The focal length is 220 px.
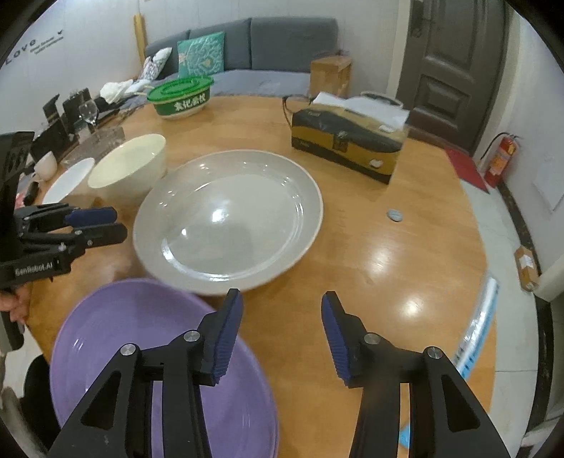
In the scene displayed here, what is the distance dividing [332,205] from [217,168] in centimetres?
15.5

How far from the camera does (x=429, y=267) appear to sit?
0.199m

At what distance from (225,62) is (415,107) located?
158.1cm

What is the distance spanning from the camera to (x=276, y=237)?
221 millimetres

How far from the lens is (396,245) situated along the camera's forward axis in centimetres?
21.8

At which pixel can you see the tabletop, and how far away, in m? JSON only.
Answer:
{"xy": [387, 264], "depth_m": 0.203}

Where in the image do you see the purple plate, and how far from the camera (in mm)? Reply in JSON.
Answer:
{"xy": [141, 318], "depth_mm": 144}

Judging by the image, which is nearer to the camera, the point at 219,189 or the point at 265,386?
the point at 265,386

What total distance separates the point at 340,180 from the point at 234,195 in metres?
0.139

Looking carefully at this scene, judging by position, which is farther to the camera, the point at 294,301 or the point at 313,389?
the point at 294,301

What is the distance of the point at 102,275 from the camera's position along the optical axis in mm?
188

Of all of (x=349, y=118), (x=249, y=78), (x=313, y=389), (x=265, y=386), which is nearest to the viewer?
(x=265, y=386)

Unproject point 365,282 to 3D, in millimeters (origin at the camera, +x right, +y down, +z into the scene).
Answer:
(78, 49, 191)

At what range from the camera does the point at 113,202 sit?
21.2 cm

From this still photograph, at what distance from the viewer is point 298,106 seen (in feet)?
1.419

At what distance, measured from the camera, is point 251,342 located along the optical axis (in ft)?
0.517

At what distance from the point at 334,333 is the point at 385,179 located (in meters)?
0.251

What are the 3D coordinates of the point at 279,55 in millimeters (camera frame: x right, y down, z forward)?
(-13, -1243, 1207)

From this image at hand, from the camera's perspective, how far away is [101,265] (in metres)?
0.197
